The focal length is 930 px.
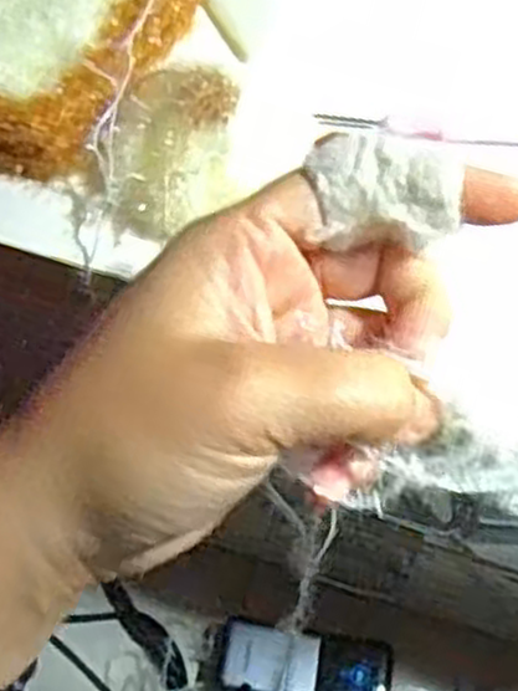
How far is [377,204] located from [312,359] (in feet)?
0.169

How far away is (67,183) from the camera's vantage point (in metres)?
0.377

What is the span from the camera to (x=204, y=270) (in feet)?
0.764

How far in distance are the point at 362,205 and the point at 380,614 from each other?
1.923ft

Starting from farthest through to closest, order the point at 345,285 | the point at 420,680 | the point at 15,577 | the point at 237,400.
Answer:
the point at 420,680
the point at 345,285
the point at 15,577
the point at 237,400

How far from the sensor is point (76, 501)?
0.220m

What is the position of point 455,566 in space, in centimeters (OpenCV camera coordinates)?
(15.9, 17.7, 76.9)

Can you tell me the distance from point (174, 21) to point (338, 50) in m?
0.079

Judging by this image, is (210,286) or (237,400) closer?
(237,400)

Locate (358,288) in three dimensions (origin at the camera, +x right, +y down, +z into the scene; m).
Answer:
(0.028, -0.016, 0.260)

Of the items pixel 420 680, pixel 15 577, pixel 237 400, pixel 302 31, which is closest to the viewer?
pixel 237 400

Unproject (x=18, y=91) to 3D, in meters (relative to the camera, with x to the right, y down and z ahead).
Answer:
(-0.091, -0.096, 0.344)

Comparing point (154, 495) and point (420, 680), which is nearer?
point (154, 495)

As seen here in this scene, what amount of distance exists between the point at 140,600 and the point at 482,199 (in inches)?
23.62

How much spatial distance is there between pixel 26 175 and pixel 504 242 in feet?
0.641

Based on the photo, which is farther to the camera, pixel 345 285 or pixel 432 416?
pixel 345 285

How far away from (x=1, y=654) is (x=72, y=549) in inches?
1.50

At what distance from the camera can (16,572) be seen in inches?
9.01

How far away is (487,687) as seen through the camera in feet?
2.482

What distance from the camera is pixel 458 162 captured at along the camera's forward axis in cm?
23.9

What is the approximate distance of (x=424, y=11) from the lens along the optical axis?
427 millimetres

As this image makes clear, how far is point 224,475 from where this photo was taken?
0.711 feet

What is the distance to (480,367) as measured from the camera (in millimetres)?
354
